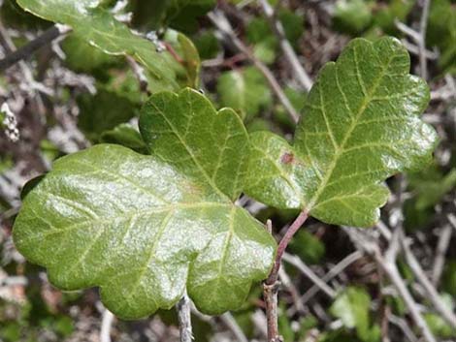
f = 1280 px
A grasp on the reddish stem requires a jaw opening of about 1 millimeter.
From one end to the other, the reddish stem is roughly 11 millimeters.
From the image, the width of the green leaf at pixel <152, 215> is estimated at 26 millimeters.
